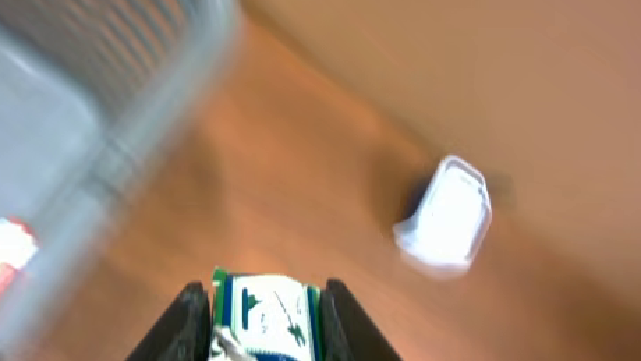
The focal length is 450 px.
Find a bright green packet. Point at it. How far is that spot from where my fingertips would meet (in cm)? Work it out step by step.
Where the fingertips would meet: pixel (262, 305), depth ≈ 9.5 cm
Bright green packet: pixel (264, 303), depth ≈ 8.2 cm
Ahead = object depth − fingertip depth = 8.2 − 9.5 = -1.3 cm
Right of the fingertips ≈ 0.0 cm
Down from the fingertips ≈ -0.5 cm
Straight-line distance = √(ahead² + right² + down²) = √((-1.3)² + 0.0² + (-0.5)²) = 1.4 cm
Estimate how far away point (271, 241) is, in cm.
56.2
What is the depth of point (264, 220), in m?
0.566
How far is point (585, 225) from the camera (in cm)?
73.1
